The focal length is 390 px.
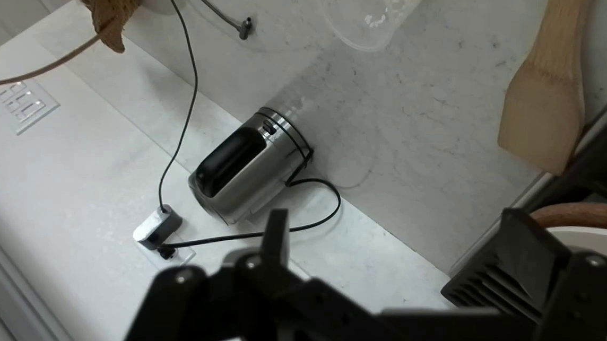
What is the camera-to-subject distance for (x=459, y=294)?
54.7cm

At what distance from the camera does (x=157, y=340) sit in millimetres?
85

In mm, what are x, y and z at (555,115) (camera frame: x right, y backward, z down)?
(186, -282, -41)

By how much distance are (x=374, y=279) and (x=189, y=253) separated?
349 mm

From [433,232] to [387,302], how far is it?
0.521ft

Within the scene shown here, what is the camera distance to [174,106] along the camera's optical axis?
0.905 meters

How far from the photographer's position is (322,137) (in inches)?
24.23

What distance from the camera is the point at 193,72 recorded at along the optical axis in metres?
0.839

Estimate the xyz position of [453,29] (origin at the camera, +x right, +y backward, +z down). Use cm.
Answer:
(11.7, -30.0, -10.9)

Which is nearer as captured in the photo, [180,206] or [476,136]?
[476,136]

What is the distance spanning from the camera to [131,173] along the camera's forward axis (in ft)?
2.746

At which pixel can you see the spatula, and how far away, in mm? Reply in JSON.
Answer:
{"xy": [546, 104], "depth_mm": 280}

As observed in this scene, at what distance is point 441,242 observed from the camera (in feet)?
1.915

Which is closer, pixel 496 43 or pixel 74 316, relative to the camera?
pixel 496 43

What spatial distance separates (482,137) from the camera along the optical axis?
0.360 m

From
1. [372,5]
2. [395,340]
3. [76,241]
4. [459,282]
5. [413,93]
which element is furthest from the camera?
[76,241]

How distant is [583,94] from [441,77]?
0.113m

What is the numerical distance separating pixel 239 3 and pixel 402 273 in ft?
1.634
